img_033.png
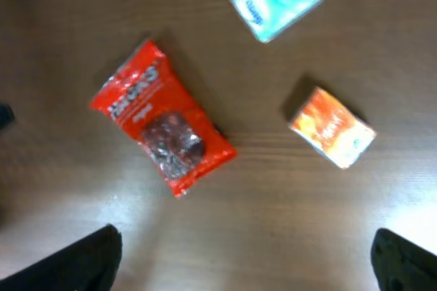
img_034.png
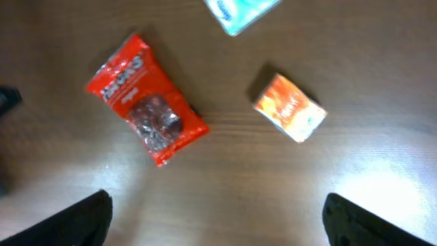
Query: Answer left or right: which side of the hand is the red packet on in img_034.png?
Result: left
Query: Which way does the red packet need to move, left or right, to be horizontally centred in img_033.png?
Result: right
